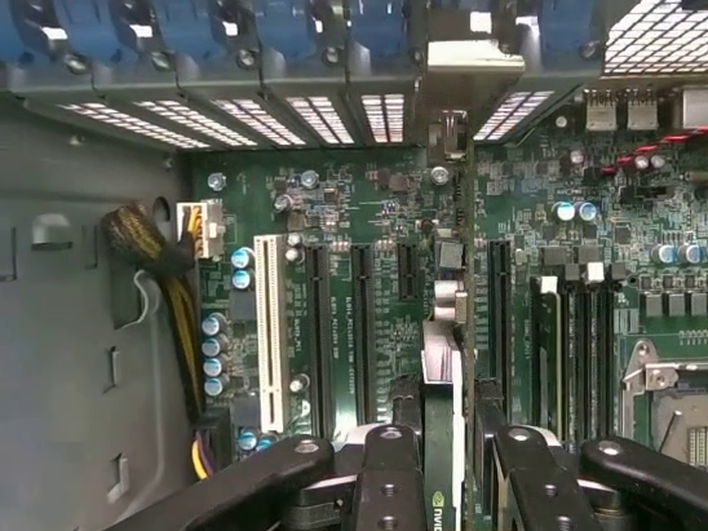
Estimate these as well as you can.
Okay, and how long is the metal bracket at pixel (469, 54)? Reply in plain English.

The maximum extent of the metal bracket at pixel (469, 54) is roughly 23 mm.

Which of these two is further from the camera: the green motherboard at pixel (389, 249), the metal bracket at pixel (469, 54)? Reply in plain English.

Of the green motherboard at pixel (389, 249) and the metal bracket at pixel (469, 54), the more remote from the camera is the green motherboard.

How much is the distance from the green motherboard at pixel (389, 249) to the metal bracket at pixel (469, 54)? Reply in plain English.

The vector from the green motherboard at pixel (389, 249) to the metal bracket at pixel (469, 54) has a length of 125 mm.

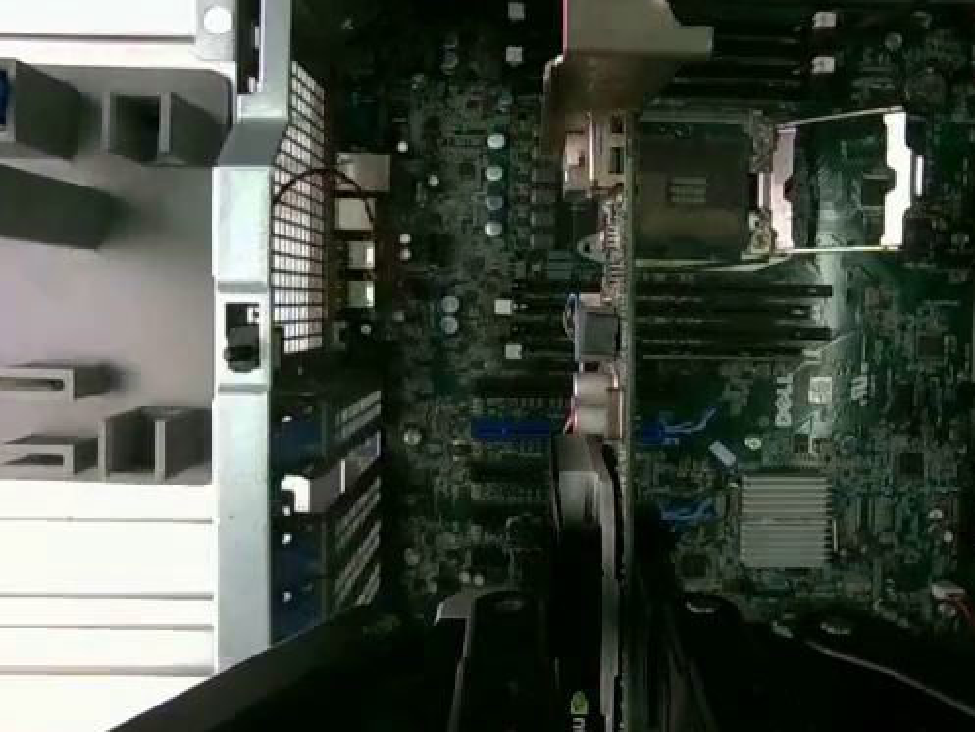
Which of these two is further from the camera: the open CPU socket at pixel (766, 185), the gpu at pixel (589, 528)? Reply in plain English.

Of the open CPU socket at pixel (766, 185) and the gpu at pixel (589, 528), the more remote from the camera is the open CPU socket.

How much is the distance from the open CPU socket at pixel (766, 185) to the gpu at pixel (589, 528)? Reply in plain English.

The vector from the open CPU socket at pixel (766, 185) to the gpu at pixel (589, 528) has a length of 263 mm.

